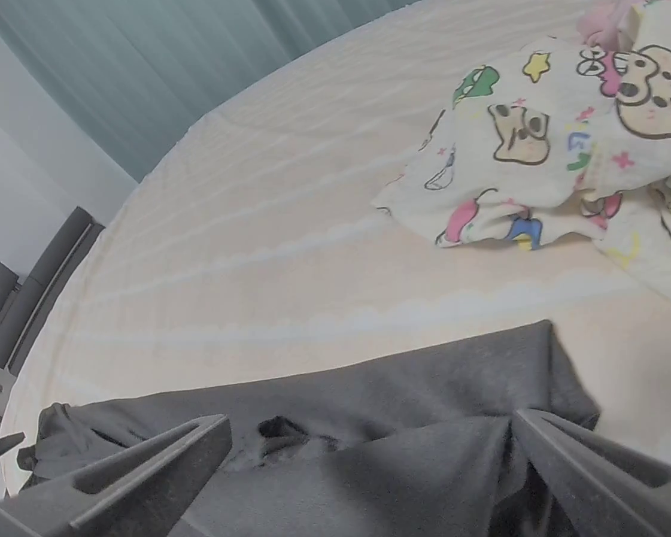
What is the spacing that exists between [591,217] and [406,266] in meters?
0.104

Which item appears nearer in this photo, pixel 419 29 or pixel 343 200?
pixel 343 200

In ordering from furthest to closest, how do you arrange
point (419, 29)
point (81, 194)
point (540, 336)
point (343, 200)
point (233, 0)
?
1. point (81, 194)
2. point (233, 0)
3. point (419, 29)
4. point (343, 200)
5. point (540, 336)

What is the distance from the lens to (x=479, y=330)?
13.5 cm

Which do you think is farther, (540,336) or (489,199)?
(489,199)

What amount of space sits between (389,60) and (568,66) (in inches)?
15.72

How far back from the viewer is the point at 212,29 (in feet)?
4.135

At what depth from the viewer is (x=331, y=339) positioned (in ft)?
0.595

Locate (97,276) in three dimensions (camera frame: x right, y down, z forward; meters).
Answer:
(-0.549, 0.019, 0.622)

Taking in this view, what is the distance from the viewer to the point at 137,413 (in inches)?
8.84

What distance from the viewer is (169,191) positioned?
0.659 metres

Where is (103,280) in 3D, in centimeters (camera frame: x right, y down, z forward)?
(-48.2, 2.6, 56.5)

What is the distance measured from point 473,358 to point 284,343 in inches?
4.86

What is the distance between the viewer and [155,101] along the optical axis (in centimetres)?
168.3

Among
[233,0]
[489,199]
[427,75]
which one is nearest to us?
[489,199]

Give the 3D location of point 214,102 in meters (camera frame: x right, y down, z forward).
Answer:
(-0.717, -0.958, 1.622)

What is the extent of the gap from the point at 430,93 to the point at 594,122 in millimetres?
246

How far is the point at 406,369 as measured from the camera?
135 millimetres

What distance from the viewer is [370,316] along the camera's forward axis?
17.4 cm

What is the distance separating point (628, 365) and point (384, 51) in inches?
23.73

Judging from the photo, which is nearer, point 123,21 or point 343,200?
point 343,200

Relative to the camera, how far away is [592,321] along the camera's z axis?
0.107 metres

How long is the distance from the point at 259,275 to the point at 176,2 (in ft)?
5.820
